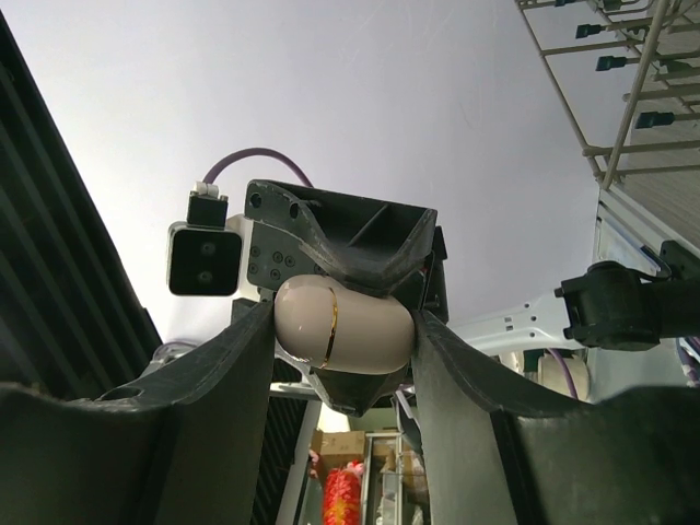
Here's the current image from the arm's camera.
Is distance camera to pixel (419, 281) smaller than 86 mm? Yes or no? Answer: no
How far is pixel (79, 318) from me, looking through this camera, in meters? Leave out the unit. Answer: 2.078
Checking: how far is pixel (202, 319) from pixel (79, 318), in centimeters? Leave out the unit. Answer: 152.2
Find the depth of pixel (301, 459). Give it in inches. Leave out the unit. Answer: 132.8
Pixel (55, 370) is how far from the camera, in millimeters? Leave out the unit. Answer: 1919
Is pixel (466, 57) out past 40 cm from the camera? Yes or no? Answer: yes
